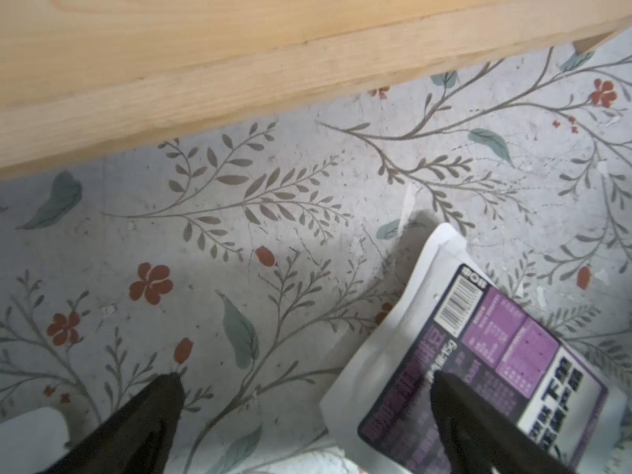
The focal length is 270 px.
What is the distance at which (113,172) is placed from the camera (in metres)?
0.107

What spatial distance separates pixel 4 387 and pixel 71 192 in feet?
0.241

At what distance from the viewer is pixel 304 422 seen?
111mm

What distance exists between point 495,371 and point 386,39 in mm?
136

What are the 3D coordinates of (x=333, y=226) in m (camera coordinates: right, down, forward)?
(0.008, -0.004, 0.120)

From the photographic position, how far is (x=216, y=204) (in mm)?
113

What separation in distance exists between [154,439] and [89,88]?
11.1 centimetres

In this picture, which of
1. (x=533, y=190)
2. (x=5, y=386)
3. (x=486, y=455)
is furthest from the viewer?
(x=533, y=190)

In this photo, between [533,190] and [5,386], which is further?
[533,190]

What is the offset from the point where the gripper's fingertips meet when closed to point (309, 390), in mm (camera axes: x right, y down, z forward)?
(2, 11, 18)

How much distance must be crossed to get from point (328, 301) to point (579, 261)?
128mm

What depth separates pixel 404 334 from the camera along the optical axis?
0.383ft

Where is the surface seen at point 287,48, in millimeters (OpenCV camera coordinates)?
(-11, -66, 99)

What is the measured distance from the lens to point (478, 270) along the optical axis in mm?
128

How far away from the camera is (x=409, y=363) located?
0.113 meters

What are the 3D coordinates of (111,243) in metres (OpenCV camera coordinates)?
(-0.084, 0.003, 0.105)

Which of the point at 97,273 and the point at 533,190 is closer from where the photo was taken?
the point at 97,273

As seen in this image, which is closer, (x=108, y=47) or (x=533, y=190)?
(x=108, y=47)

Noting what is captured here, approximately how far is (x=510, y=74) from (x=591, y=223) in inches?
3.23

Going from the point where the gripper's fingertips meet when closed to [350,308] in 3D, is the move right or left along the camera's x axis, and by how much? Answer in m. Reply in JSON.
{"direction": "right", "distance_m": 0.020}

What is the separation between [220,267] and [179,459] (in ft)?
0.238

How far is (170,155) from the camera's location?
111 millimetres

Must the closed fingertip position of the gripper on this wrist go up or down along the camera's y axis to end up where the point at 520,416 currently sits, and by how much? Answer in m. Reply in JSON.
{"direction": "down", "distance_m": 0.022}

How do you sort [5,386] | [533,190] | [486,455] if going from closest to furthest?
[486,455], [5,386], [533,190]

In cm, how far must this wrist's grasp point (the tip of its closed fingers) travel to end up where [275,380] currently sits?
2.1

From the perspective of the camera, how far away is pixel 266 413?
0.358 feet

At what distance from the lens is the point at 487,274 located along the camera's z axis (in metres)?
0.130
